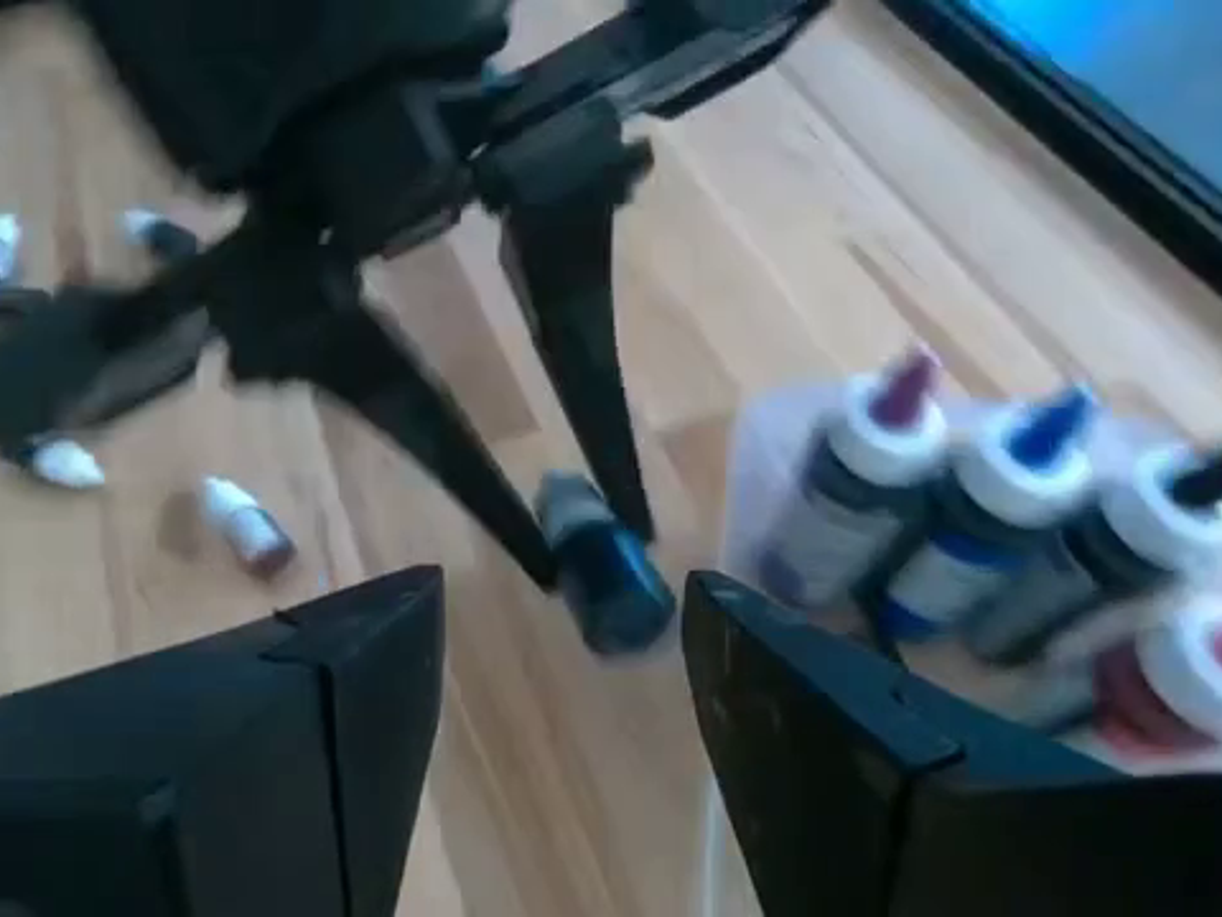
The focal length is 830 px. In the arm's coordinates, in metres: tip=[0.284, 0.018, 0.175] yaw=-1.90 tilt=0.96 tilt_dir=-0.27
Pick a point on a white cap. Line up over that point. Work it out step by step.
White cap: pixel (1179, 536)
Going straight down, the gripper lands at: (585, 847)
Gap right in the image ≈ 0.151 m
Gap up in the image ≈ 0.054 m
Image right, in the arm's axes = (cos(yaw), sin(yaw)) = (cos(-1.90), sin(-1.90)) = (-0.323, -0.946)
Image up, in the arm's axes = (-sin(yaw), cos(yaw)) = (0.946, -0.323)
Move = gap right × image right + gap up × image up = 0.151 × (-0.323, -0.946) + 0.054 × (0.946, -0.323) = (0.002, -0.160) m
Goal = tip + move = (0.284, 0.018) + (0.002, -0.160) = (0.286, -0.142) m
Distance to move = √(0.002² + (-0.160)²) = 0.160 m
Lined up to begin with (within 0.02 m)? 0.160 ≥ 0.02, so no
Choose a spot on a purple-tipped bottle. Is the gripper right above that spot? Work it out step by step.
Purple-tipped bottle: pixel (874, 459)
Going straight down, the gripper lands at: (585, 847)
Gap right in the image ≈ 0.083 m
Gap up in the image ≈ 0.080 m
Image right, in the arm's axes = (cos(yaw), sin(yaw)) = (cos(-1.90), sin(-1.90)) = (-0.323, -0.946)
Image up, in the arm's axes = (-sin(yaw), cos(yaw)) = (0.946, -0.323)
Move = gap right × image right + gap up × image up = 0.083 × (-0.323, -0.946) + 0.080 × (0.946, -0.323) = (0.049, -0.104) m
Goal = tip + move = (0.284, 0.018) + (0.049, -0.104) = (0.333, -0.086) m
Distance to move = √(0.049² + (-0.104)²) = 0.115 m
Lined up (within 0.02 m)? 0.115 ≥ 0.02, so no
